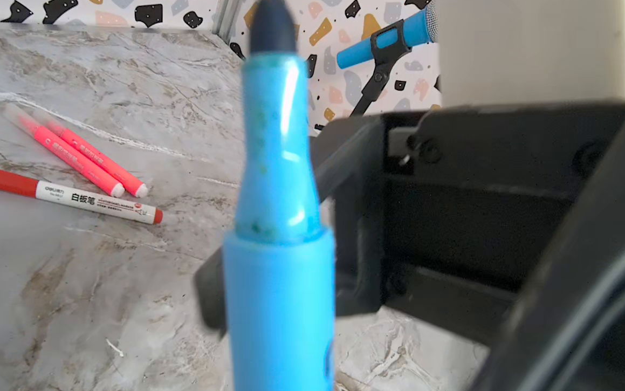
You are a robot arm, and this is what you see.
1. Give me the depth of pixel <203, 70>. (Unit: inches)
24.5
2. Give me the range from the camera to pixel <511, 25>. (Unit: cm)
10.8
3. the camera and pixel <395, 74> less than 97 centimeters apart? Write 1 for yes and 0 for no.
1
